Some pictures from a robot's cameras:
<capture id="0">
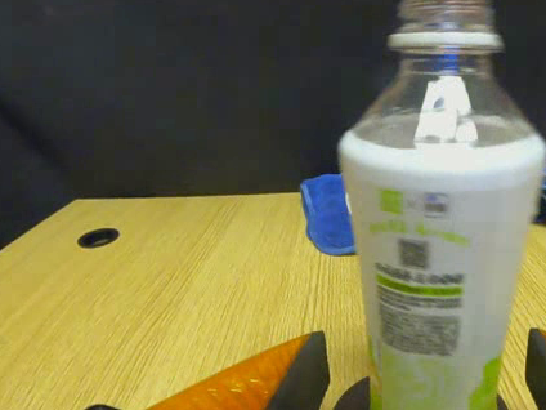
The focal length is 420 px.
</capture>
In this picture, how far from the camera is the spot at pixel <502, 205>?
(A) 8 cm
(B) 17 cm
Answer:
(A)
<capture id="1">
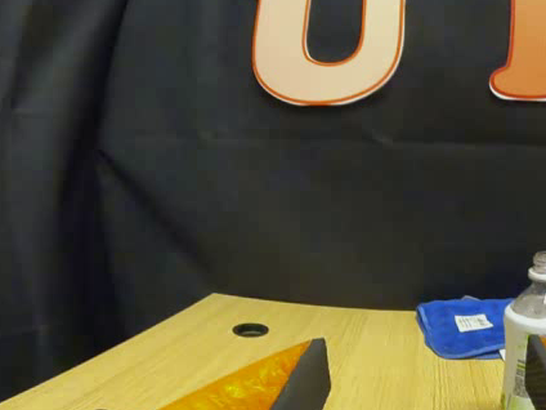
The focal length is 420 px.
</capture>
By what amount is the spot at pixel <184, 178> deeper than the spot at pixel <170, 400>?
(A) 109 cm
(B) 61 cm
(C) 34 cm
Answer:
(C)
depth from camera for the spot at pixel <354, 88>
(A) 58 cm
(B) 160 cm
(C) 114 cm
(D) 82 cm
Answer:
(A)
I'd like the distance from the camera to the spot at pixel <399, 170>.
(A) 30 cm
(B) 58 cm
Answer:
(B)
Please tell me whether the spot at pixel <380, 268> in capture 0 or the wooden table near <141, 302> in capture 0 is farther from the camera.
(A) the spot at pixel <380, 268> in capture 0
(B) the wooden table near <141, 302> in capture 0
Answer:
(B)
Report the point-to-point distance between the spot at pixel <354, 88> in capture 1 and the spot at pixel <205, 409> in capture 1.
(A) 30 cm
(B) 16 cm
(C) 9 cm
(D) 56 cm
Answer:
(D)
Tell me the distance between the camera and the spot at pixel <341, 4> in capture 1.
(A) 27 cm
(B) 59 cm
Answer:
(B)
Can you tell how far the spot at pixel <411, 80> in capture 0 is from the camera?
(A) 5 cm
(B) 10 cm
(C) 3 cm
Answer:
(B)
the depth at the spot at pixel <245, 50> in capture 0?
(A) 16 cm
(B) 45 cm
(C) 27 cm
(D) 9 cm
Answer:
(B)
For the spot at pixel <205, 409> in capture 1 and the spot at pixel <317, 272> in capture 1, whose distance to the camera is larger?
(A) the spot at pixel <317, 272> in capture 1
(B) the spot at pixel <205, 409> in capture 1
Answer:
(A)
